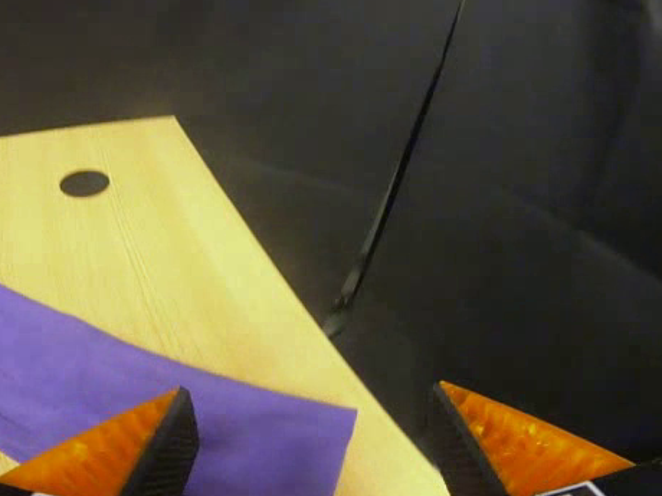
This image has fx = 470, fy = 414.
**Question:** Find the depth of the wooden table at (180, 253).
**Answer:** around 405mm

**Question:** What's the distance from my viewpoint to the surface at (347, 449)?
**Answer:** around 284mm

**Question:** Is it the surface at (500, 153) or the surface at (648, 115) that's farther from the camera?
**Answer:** the surface at (500, 153)

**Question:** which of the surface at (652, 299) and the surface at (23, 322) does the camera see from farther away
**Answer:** the surface at (652, 299)

